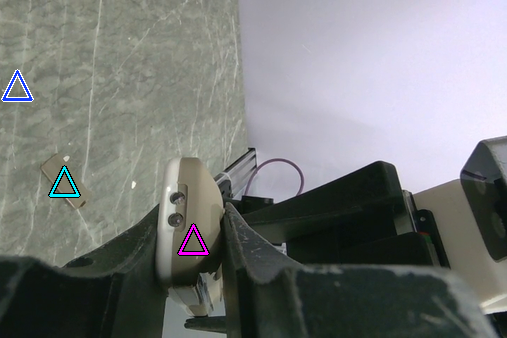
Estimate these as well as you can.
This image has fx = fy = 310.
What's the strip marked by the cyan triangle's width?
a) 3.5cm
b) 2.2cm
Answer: b) 2.2cm
